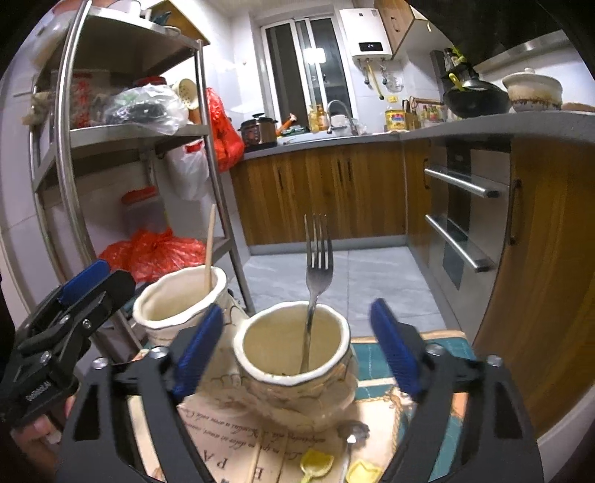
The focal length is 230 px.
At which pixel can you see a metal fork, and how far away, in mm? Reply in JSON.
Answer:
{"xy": [316, 275], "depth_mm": 182}

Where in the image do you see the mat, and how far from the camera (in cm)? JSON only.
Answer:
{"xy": [375, 379], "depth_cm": 19.3}

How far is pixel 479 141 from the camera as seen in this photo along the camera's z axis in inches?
16.99

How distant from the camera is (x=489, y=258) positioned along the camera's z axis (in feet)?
1.536

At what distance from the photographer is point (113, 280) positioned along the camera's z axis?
9.5 centimetres

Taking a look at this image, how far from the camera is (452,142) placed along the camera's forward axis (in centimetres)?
60.3

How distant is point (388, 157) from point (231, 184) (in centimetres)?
111.1

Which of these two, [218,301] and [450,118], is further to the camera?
[450,118]

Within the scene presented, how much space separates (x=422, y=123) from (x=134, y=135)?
1805 mm

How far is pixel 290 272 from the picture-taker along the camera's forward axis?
1.494 meters

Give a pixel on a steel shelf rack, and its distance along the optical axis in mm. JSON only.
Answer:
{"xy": [208, 156], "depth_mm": 731}

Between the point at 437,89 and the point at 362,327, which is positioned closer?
the point at 362,327

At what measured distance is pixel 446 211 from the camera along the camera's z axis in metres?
0.763

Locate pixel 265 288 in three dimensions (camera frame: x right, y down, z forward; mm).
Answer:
(-197, 260, 1369)

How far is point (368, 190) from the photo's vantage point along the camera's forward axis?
1437mm

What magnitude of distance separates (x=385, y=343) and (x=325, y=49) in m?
2.468

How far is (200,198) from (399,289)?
115.3cm

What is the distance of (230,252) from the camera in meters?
0.873

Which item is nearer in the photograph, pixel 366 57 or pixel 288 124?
pixel 366 57

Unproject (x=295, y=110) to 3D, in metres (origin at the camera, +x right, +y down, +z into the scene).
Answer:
(-0.025, -1.293, 1.915)
